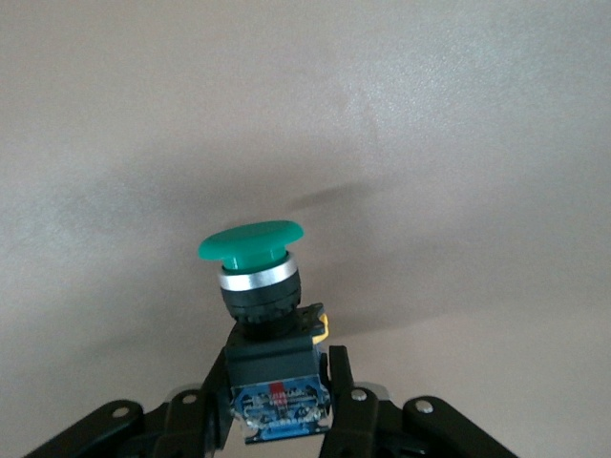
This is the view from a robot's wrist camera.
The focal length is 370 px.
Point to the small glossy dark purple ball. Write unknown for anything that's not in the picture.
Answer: unknown
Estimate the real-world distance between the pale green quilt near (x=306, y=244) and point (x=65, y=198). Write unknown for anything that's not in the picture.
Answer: unknown
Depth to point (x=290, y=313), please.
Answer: 0.142 metres, roughly.
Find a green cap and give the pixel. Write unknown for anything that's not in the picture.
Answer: (x=250, y=241)
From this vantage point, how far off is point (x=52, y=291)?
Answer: Depth: 0.195 metres.
